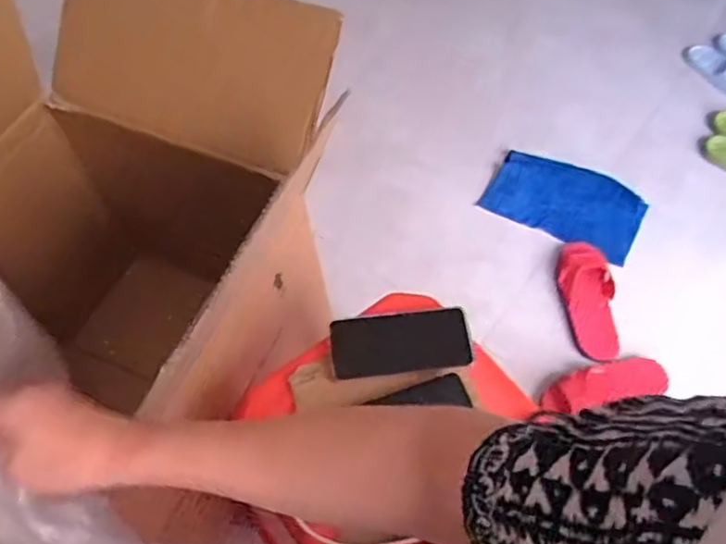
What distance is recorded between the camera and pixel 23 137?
3.273ft

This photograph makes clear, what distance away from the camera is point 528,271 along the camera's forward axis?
4.364 feet

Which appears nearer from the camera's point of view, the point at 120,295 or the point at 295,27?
the point at 295,27

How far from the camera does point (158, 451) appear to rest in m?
0.42

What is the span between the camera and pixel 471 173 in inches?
61.68

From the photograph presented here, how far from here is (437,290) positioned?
132.7 centimetres

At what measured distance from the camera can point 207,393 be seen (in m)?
0.87

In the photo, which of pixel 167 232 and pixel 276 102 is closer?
pixel 276 102

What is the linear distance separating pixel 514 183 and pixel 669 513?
1236 millimetres

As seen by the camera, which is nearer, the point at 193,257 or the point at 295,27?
the point at 295,27

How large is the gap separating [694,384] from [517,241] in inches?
17.44

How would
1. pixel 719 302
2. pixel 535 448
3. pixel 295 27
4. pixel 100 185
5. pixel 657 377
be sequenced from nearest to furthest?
pixel 535 448
pixel 295 27
pixel 100 185
pixel 657 377
pixel 719 302

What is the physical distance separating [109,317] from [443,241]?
67.7cm

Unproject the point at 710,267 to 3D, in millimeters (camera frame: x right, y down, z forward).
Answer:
(748, -10, 1366)

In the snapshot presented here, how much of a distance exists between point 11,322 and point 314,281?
0.41m

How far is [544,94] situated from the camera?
1.61 meters

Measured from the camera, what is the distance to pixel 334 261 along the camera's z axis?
1.34 metres

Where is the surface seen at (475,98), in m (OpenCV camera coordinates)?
(0.270, -0.417, 1.514)

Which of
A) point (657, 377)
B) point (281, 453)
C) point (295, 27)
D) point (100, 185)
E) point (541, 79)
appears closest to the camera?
point (281, 453)

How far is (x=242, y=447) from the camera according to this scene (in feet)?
1.40

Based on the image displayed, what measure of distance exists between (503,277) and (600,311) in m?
0.21

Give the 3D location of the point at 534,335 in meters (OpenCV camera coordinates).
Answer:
(0.345, 0.126, 1.284)

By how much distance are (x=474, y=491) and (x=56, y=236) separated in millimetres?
979
